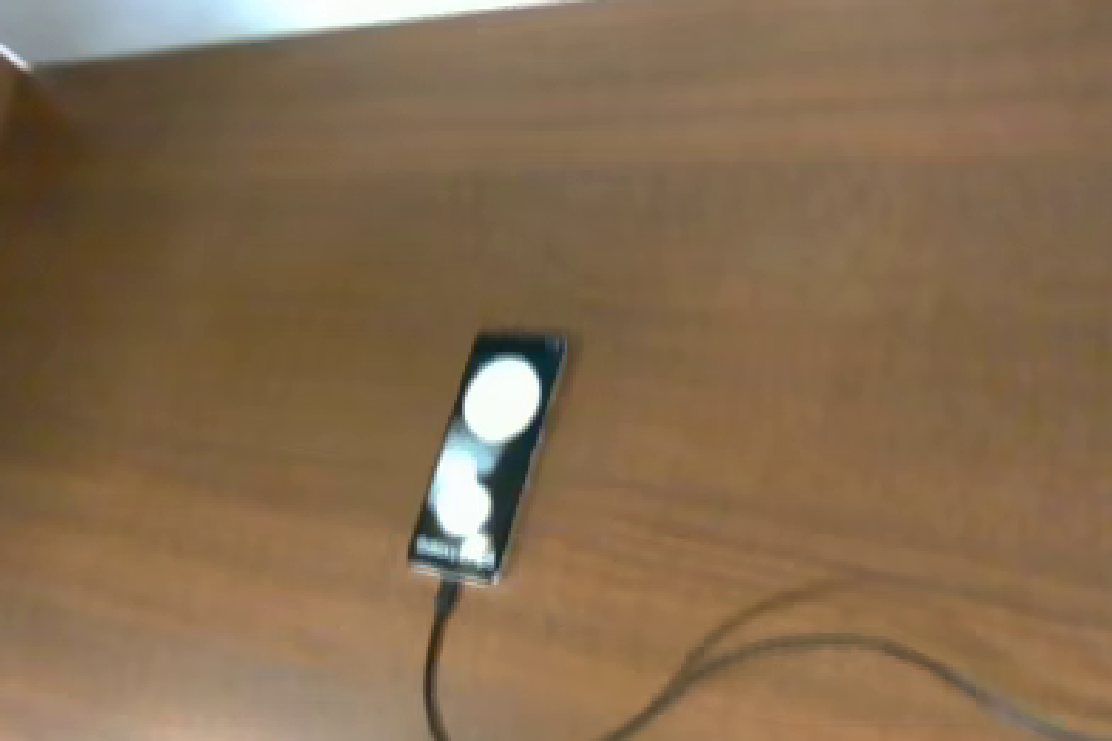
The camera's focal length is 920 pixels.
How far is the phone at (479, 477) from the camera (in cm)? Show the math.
Physical span ~ 16.9 cm
Edge pixels: (450, 577), (522, 332)
Apparent span = sqrt((522 - 450)**2 + (577 - 332)**2) = 255 px
Depth = focal length * physical span / apparent span = 920 * 16.9 / 255 = 61.0 cm
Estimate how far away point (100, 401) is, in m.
0.767
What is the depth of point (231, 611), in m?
0.641
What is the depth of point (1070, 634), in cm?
43.9
